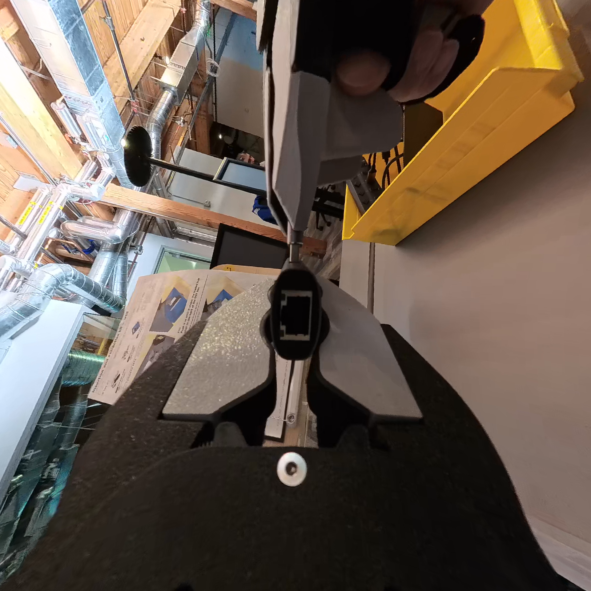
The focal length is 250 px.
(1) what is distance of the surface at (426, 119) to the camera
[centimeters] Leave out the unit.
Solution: 38.2
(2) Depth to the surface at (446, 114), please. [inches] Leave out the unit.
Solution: 15.6
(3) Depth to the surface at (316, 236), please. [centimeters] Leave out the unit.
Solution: 406.8
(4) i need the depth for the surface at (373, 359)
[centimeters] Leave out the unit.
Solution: 7.9
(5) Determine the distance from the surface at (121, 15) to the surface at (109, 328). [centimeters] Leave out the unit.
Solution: 438.6
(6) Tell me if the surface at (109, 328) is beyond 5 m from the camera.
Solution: no
